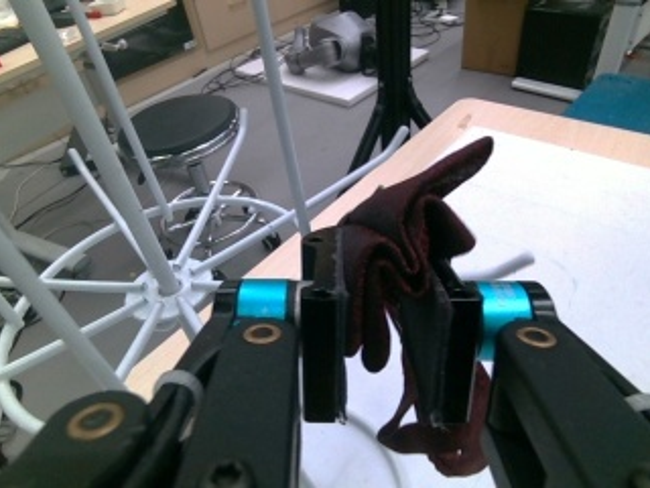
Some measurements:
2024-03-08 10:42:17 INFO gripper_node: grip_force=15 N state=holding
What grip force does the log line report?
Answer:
15 N
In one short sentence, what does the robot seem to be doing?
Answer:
It seems to be picking up or moving a dark maroon glove with its gripper.
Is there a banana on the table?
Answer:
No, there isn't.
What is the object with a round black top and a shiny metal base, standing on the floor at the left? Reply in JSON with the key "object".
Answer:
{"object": "stool"}
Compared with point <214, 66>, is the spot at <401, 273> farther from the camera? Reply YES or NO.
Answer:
NO.
